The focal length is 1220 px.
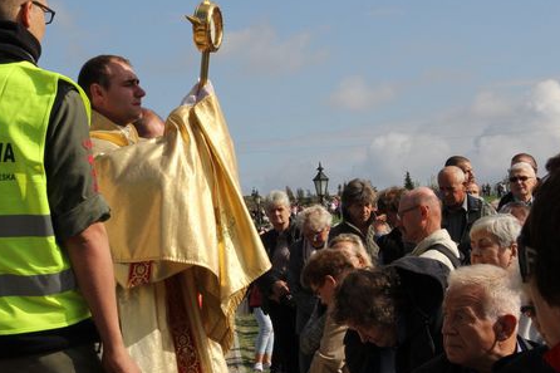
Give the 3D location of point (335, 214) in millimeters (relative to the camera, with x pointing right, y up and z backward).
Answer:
(2001, -989, -43795)

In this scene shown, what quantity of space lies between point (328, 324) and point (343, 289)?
129cm

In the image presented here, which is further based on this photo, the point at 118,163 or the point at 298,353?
the point at 298,353

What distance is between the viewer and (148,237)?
207 inches

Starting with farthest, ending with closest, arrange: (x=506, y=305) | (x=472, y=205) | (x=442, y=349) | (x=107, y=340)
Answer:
1. (x=472, y=205)
2. (x=442, y=349)
3. (x=506, y=305)
4. (x=107, y=340)

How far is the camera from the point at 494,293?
14.0 ft

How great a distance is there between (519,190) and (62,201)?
20.3 ft

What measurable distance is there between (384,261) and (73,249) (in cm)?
527

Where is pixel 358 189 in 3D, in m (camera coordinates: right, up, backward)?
(0.65, -0.02, -10.14)

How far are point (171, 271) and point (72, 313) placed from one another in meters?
1.76

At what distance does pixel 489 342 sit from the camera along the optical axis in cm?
424

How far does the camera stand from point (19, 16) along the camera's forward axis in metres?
3.87

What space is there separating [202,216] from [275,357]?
7972 millimetres

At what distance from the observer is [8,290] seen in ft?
11.6

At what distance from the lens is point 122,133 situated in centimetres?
577

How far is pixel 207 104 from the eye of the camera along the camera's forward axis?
5414 mm

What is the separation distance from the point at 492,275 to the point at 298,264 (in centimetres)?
611

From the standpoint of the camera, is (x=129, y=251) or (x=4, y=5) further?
(x=129, y=251)

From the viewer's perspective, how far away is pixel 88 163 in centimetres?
367

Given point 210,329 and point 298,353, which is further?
point 298,353

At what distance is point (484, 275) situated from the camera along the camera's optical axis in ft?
14.2

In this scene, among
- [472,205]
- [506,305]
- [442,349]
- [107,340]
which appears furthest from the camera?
[472,205]

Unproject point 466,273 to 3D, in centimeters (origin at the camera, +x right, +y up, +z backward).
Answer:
(66, -31, -437)
